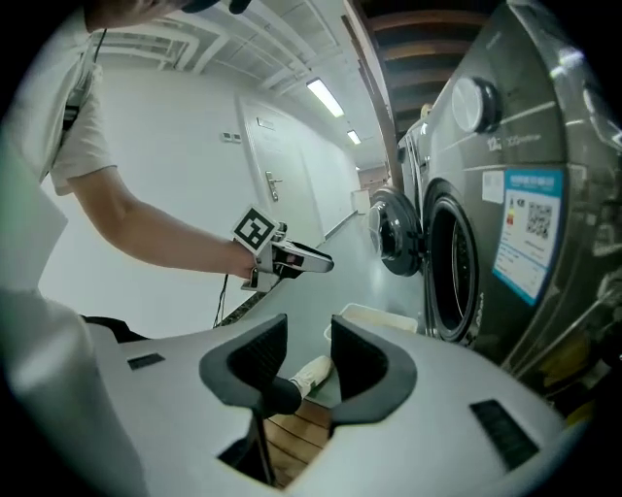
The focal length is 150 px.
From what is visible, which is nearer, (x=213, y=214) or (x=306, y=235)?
(x=213, y=214)

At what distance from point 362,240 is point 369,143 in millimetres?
4499

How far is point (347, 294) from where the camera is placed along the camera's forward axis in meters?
1.09

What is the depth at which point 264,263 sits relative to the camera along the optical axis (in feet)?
0.78

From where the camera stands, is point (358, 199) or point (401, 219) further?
point (358, 199)

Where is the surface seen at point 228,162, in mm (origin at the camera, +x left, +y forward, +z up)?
(724, 1082, 739)

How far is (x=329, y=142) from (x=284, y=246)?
4007 millimetres

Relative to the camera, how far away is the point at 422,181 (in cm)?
43.4

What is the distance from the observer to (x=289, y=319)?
3.182 ft

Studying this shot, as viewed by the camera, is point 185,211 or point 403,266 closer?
point 403,266

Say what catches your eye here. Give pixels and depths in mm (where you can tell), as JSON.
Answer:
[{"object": "machine", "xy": [457, 272]}, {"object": "basket", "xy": [380, 317], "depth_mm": 658}]

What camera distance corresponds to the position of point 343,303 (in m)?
1.01

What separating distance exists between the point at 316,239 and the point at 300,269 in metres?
2.00

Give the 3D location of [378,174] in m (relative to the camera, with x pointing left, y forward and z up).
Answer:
(-2.454, 4.798, 2.671)

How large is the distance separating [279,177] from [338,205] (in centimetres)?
189.0

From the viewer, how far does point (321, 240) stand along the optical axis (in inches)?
93.98

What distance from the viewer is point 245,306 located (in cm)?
113.8

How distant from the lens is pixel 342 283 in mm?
1242
